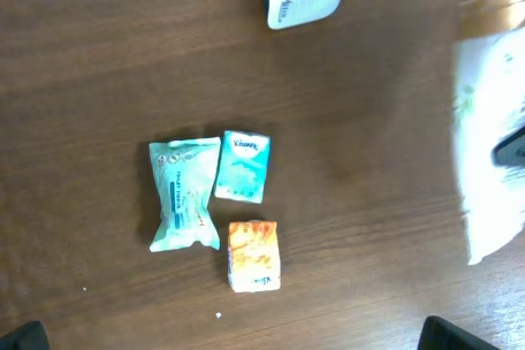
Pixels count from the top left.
With a gradient filter shading the lower part of the frame, which of the orange packet at pixel (252, 235) or the pale green packet at pixel (183, 159) receives heavier shading?

the orange packet

Which side of the image centre is crowded by the pale green packet at pixel (183, 159), right or left?

left

If this picture were rotated 90 degrees clockwise, which of the orange packet at pixel (252, 235) or the pale green packet at pixel (183, 159) would be further left?

the orange packet

